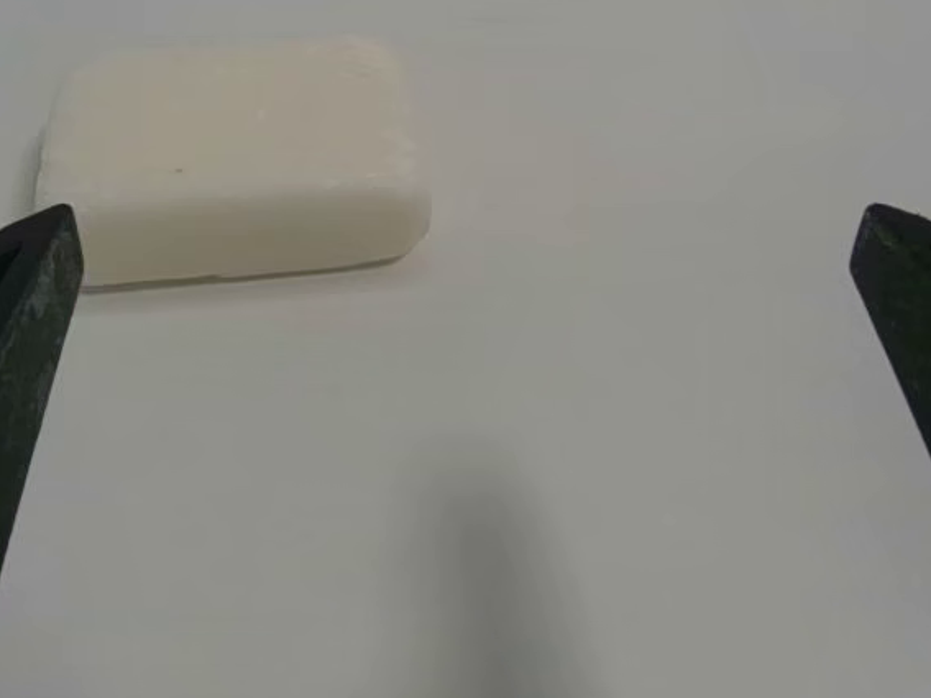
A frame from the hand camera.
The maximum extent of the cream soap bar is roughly 8.4 centimeters.
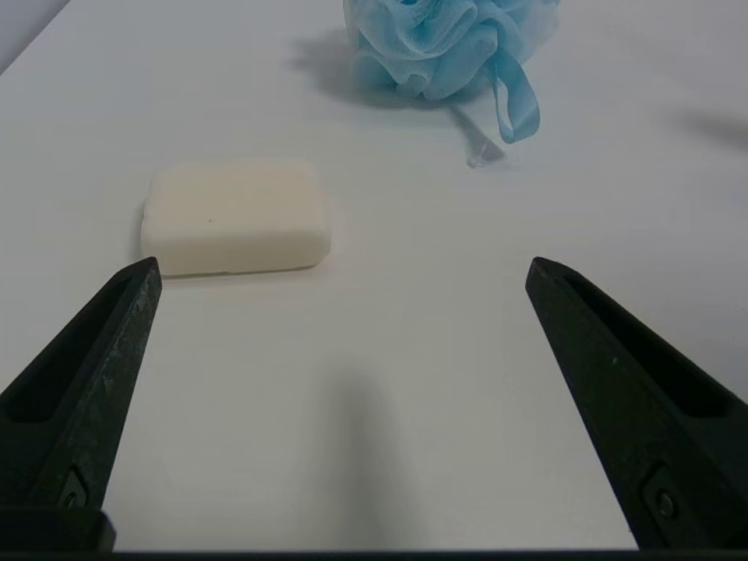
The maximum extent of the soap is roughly 8.5 centimeters.
